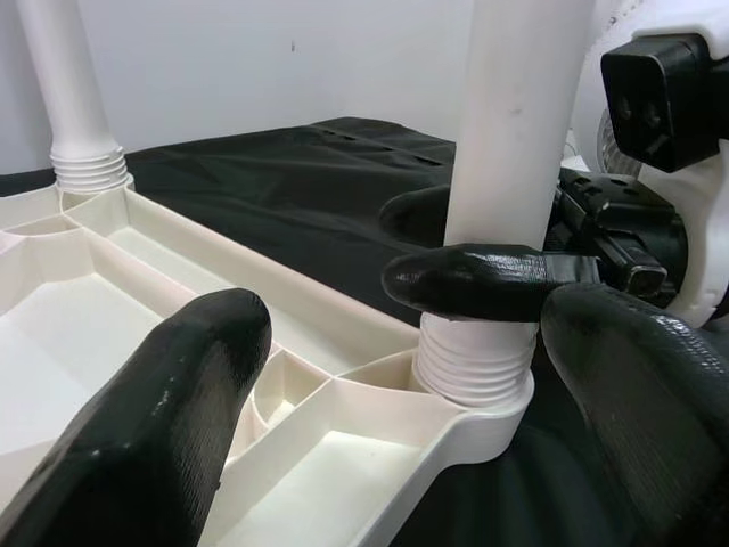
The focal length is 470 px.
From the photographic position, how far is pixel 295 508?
0.17 metres

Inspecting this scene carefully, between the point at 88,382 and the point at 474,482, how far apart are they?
0.643 ft

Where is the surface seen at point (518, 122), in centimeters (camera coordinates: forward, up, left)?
(14.4, 4.7, -4.7)

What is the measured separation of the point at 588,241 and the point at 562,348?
0.288 ft

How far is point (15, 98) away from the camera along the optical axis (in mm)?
405

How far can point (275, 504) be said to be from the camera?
175mm

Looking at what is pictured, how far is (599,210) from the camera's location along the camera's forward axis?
0.531 ft

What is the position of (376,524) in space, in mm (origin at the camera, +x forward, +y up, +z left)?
(156, -85, -2)

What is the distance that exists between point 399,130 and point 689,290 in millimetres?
679

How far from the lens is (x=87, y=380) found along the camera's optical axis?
23.8 centimetres

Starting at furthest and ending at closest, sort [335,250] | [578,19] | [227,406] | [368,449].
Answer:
[335,250], [368,449], [578,19], [227,406]

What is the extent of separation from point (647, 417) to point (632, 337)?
0.040ft

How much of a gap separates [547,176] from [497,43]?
0.145 feet

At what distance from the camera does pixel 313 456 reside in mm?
194

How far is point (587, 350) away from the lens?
0.09m

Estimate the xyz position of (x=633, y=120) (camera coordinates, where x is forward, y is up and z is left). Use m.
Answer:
(0.158, 0.052, -0.090)

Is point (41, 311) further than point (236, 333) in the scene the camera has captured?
Yes

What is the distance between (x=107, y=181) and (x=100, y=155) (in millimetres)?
19

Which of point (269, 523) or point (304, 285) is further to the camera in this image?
point (304, 285)

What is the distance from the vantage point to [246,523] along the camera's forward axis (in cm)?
16.8

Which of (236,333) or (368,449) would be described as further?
(368,449)

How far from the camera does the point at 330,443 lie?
19.9 cm

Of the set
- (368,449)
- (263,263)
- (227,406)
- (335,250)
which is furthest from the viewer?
(335,250)
